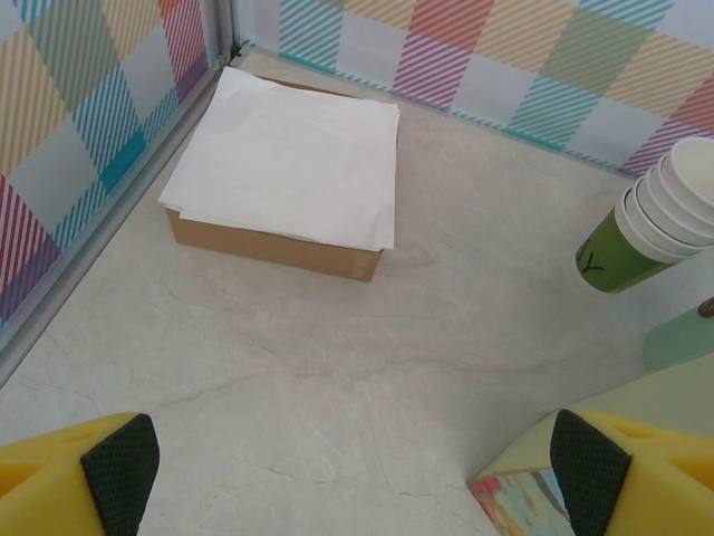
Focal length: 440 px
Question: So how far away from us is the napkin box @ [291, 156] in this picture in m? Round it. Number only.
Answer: 0.45

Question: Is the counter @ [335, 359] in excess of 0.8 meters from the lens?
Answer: no

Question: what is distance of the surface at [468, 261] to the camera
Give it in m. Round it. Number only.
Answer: 0.49

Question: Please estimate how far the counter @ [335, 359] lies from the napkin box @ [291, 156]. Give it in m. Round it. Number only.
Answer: 0.21

